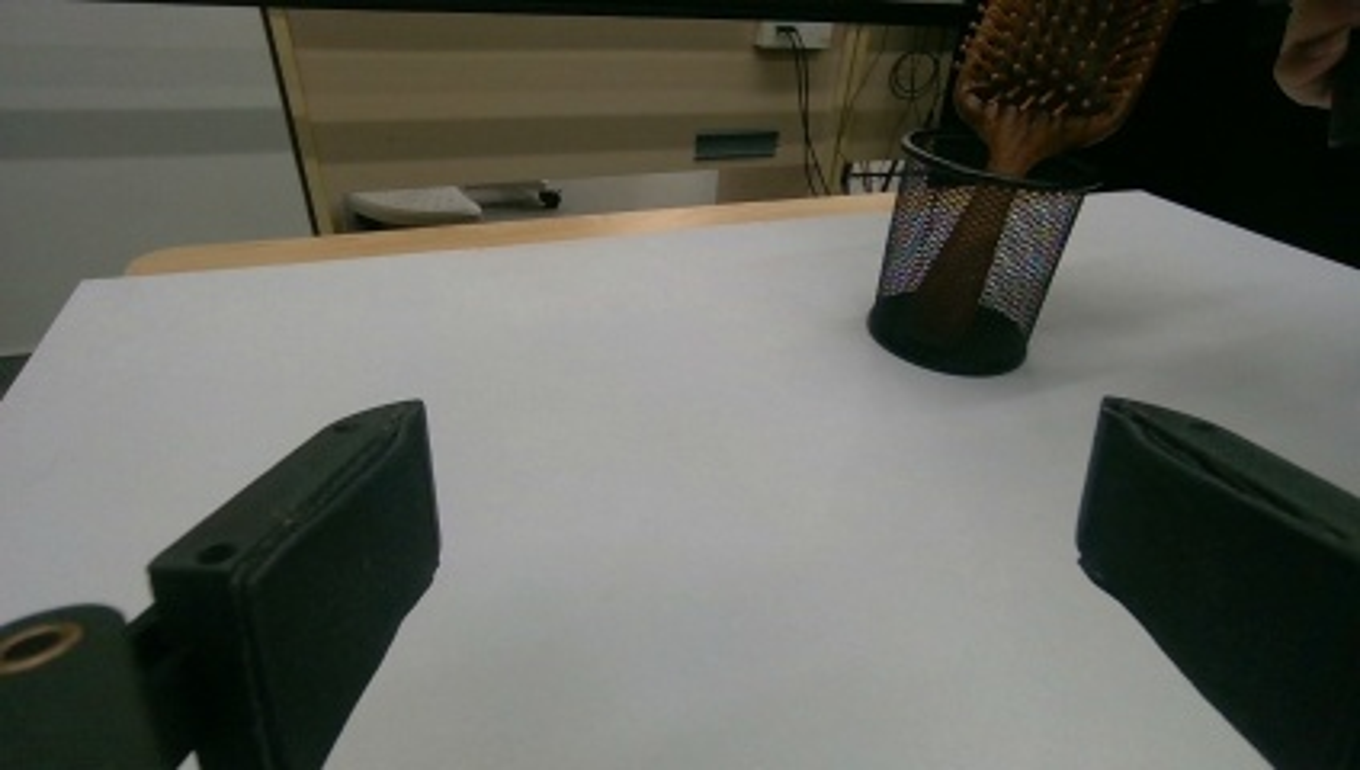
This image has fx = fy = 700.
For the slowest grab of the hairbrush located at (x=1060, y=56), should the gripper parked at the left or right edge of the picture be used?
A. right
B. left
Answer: B
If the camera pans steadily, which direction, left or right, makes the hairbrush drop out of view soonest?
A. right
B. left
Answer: B
